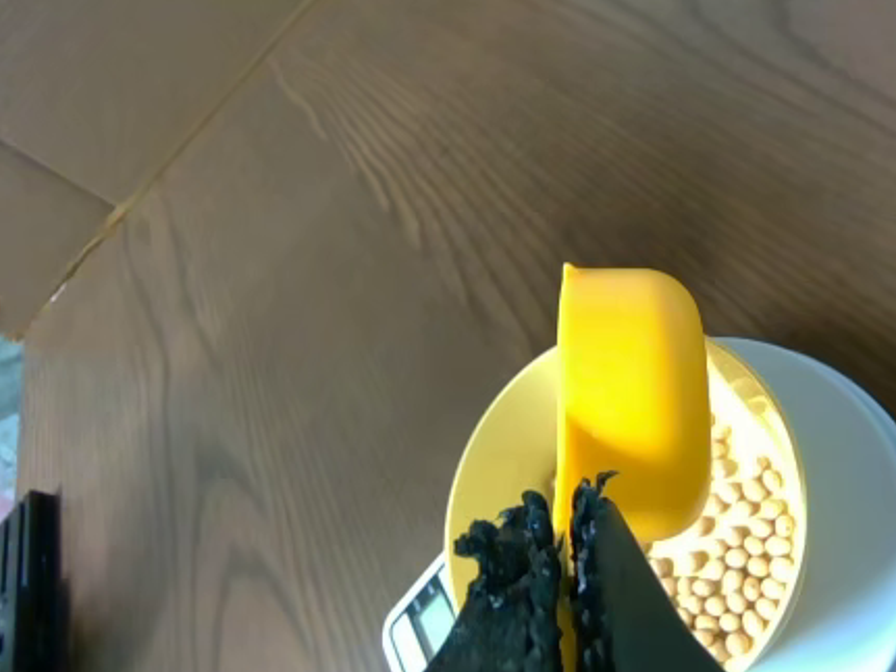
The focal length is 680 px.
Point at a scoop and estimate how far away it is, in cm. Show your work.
Location: (635, 400)
Edge pixels: (560, 402), (708, 406)
Size in the image = √((708 - 560)² + (406 - 402)²) = 148 px
Actual size ≈ 3.0 cm
Distance from the camera = focal length · actual size / size in the image = 680 · 3.0 / 148 = 13.8 cm
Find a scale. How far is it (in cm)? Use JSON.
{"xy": [861, 639], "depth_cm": 18.8}
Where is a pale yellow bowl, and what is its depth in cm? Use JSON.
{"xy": [504, 467], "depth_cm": 24.5}
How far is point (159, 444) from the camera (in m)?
0.524
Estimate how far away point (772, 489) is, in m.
0.212
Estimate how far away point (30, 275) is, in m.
0.811
